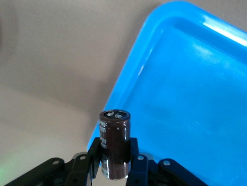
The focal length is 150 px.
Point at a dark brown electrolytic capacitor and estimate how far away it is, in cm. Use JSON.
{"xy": [114, 139], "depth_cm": 13.3}
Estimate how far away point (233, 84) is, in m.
0.20
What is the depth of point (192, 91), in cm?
21.2
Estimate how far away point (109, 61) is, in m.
0.21
